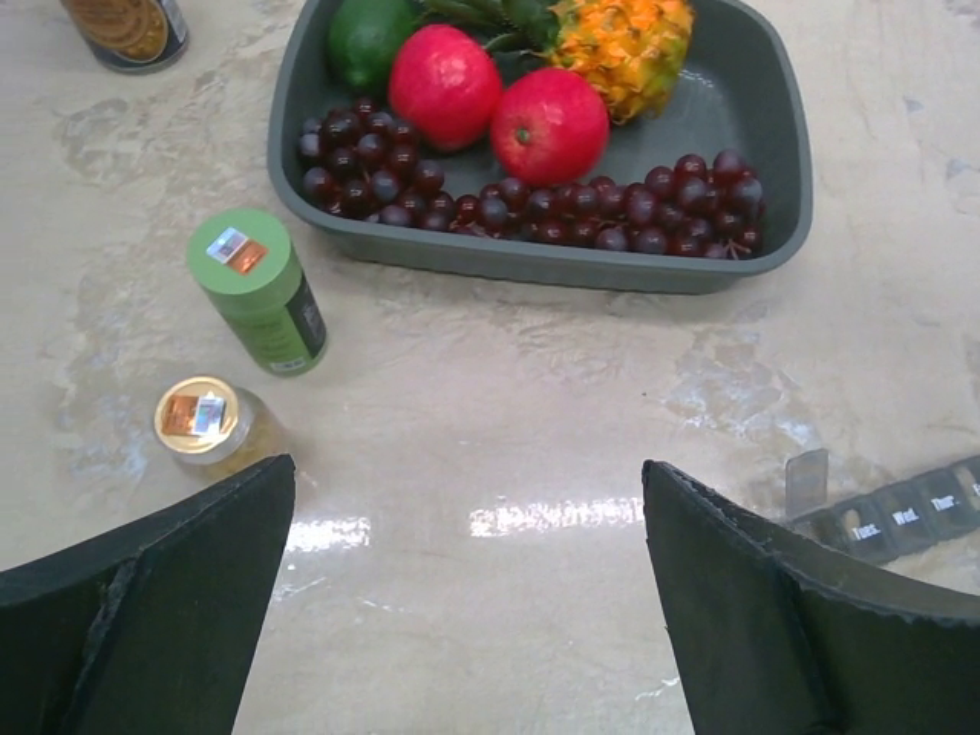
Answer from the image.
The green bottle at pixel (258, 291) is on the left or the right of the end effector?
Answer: left
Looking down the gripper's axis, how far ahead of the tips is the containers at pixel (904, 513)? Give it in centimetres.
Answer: 8.9
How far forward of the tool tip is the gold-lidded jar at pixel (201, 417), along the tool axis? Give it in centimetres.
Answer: 8.2
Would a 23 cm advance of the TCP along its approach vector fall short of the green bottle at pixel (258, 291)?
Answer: no
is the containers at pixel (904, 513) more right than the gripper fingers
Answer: yes
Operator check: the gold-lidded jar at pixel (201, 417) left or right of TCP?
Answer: left
